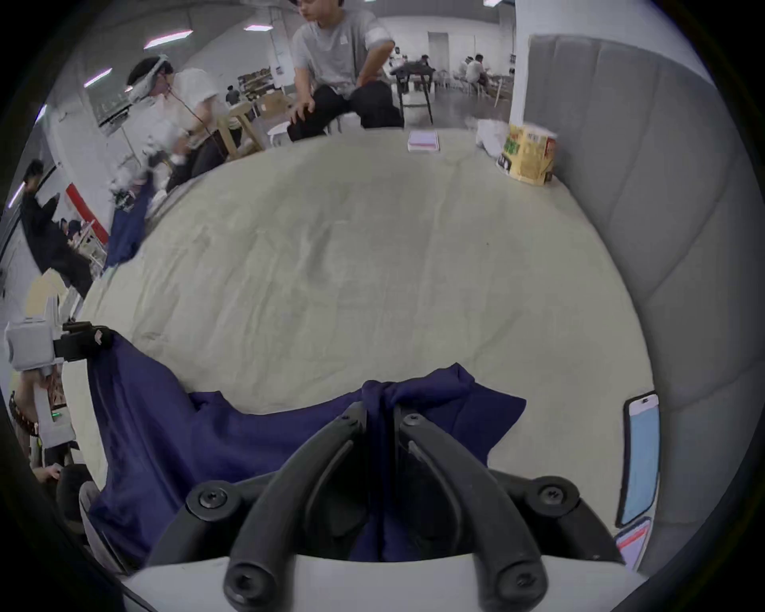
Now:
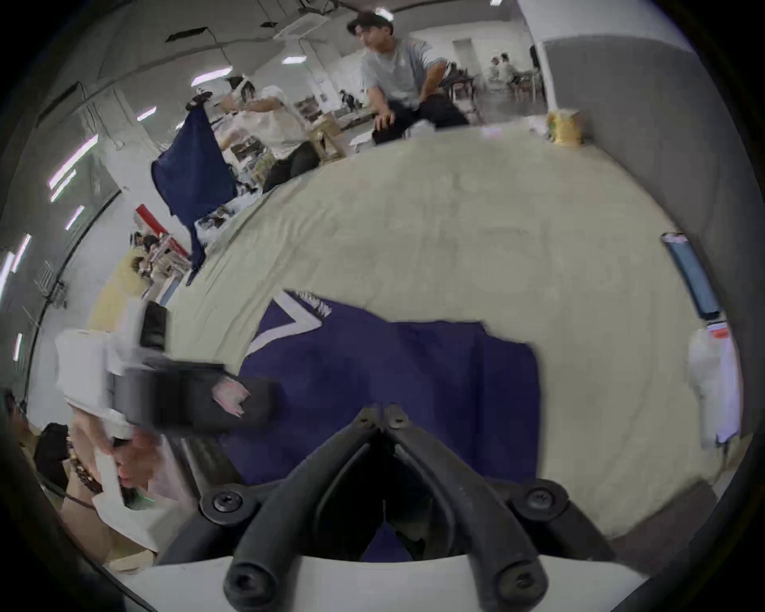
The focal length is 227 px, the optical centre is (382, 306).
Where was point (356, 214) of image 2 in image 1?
[191, 290]
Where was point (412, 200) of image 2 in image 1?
[247, 284]
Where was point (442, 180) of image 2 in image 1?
[299, 243]
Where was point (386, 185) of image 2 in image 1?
[238, 236]
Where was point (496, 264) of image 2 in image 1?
hidden
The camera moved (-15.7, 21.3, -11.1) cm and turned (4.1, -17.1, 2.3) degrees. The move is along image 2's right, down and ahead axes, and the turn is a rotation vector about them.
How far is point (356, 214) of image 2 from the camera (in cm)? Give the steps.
In image 1: (191, 290)
Lens distortion: too large to triangulate
Depth ≈ 47.4 cm
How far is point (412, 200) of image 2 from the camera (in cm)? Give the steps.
In image 1: (247, 284)
Lens distortion: too large to triangulate
Depth ≈ 42.8 cm
